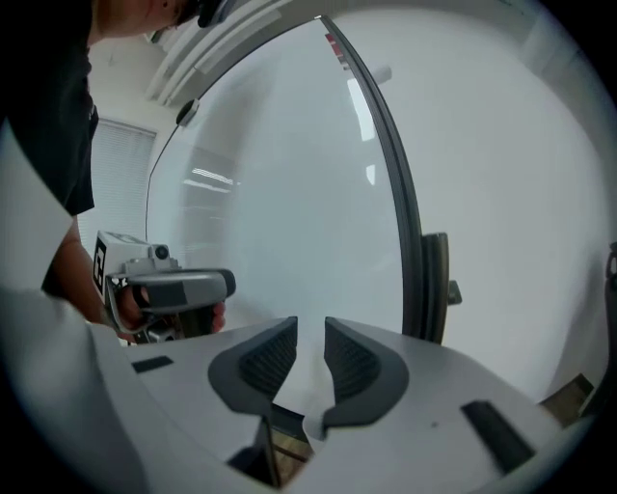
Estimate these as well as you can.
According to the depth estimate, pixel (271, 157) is 17.8 centimeters from the camera.
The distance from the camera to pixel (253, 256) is 19.9 centimeters.
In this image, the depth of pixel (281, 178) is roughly 17.2 centimeters.
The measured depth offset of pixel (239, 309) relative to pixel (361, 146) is 9.2 centimeters.
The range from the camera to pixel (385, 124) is 11.5 centimeters.
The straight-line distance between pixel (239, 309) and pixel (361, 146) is 28.7 centimeters.
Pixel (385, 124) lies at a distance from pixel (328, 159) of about 7.2 centimeters.
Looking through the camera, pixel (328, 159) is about 14.6 centimeters away.
